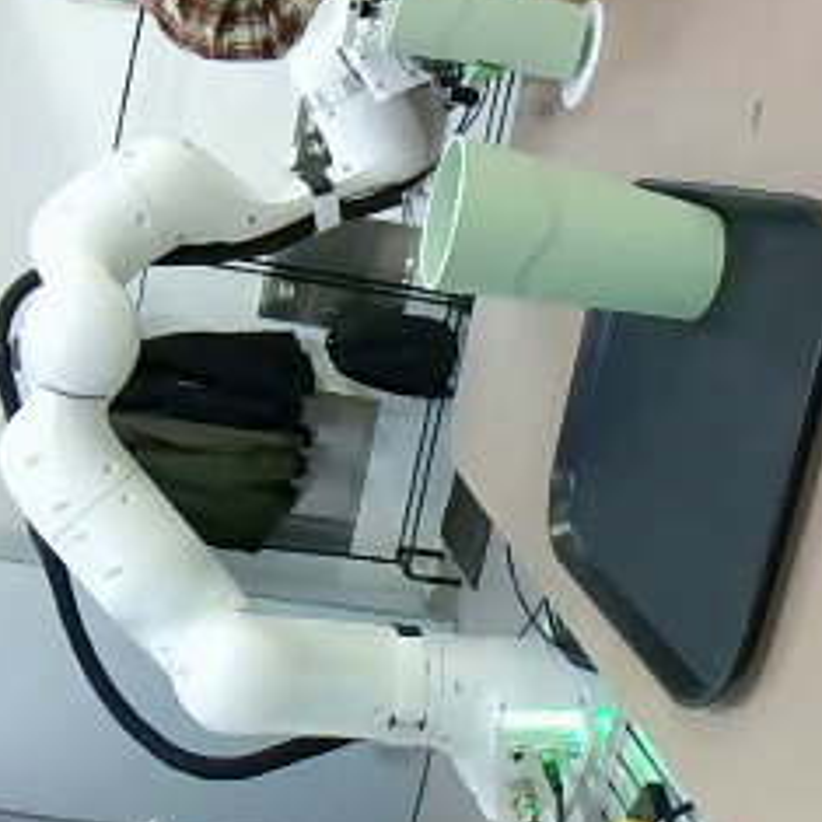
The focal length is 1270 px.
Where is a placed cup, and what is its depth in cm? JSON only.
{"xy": [522, 225], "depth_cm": 65.0}
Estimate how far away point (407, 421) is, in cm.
488.2
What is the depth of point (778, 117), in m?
0.653
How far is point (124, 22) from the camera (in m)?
4.043
